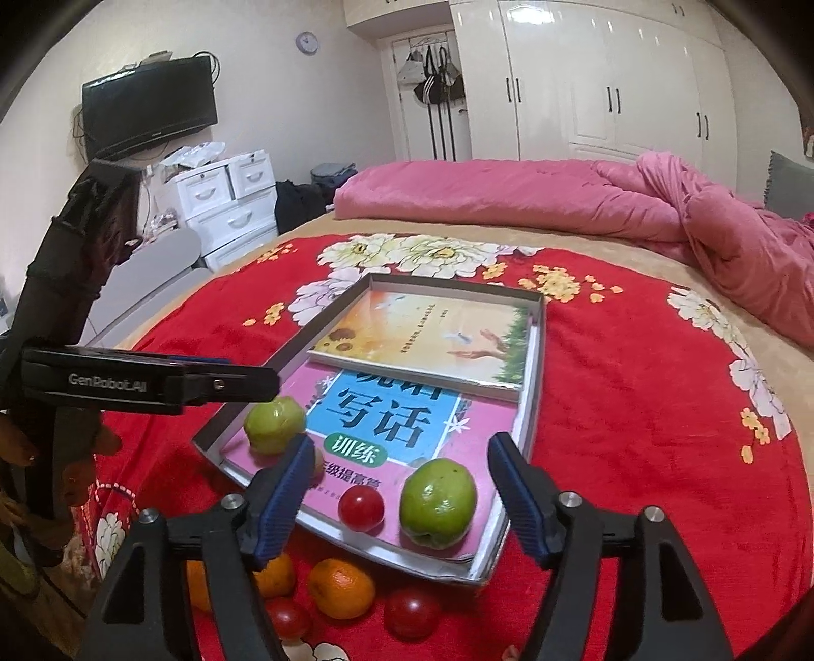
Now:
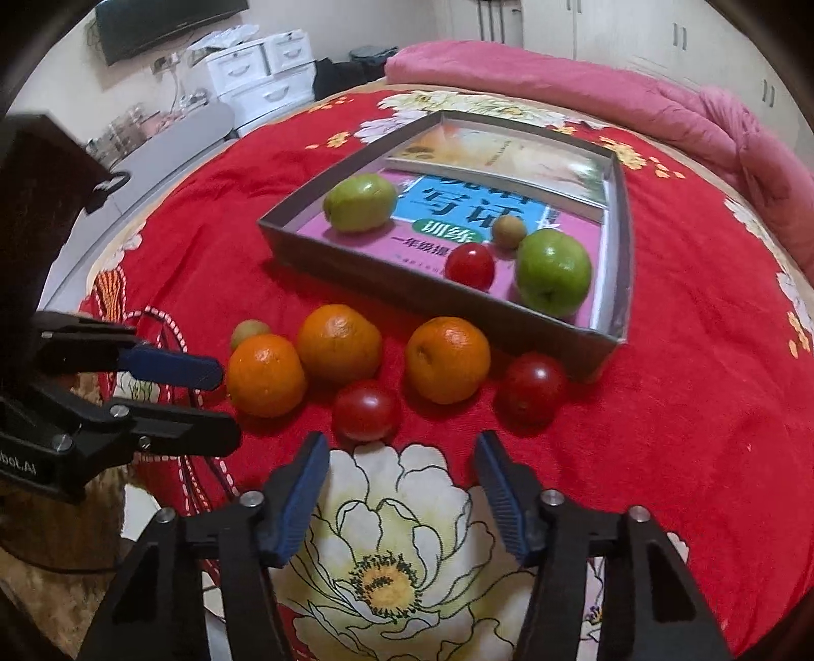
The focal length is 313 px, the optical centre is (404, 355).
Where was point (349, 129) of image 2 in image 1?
[286, 298]
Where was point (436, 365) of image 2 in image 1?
[327, 600]
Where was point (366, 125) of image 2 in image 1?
[301, 293]
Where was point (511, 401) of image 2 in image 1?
[391, 623]
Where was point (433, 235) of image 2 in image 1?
[341, 455]
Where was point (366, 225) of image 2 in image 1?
[280, 448]
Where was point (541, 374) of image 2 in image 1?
[414, 606]
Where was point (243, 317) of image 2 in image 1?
hidden
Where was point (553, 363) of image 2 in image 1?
[426, 597]
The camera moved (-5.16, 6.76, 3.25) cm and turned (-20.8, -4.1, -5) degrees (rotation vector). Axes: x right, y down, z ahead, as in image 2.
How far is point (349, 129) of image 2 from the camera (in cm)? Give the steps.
In image 1: (286, 298)
Lens distortion: too large to triangulate
Depth by eye ≈ 33.8 cm
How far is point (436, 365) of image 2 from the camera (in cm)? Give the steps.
In image 1: (327, 600)
Lens distortion: too large to triangulate
Depth by eye ≈ 12.9 cm
